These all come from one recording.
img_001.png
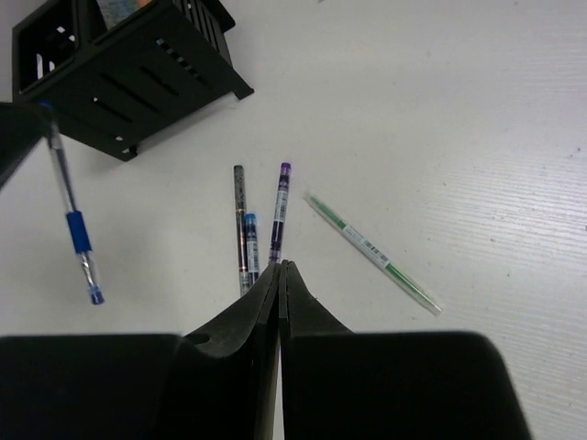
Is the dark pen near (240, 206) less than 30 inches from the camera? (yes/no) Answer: Yes.
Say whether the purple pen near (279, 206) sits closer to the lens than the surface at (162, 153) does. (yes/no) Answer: Yes.
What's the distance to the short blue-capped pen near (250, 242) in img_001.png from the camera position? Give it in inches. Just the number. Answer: 13.8
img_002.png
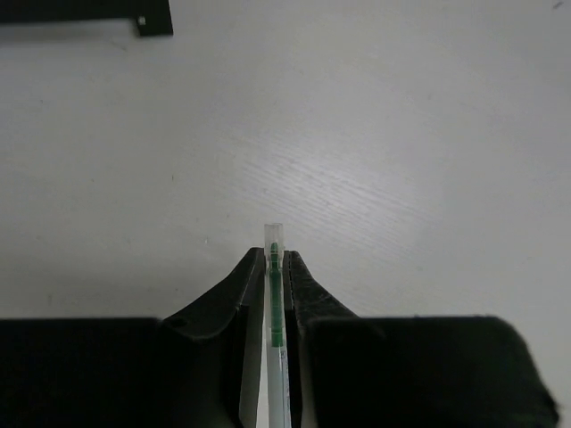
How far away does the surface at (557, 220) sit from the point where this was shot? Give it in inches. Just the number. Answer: 10.6
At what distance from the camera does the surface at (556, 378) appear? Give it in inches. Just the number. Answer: 10.4
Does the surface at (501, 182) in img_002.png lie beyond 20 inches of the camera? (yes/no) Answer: No.
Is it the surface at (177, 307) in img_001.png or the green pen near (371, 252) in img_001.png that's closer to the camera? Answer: green pen near (371, 252) in img_001.png
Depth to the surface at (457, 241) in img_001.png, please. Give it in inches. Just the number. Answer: 11.2
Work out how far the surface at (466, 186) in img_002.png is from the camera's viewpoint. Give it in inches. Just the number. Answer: 9.9
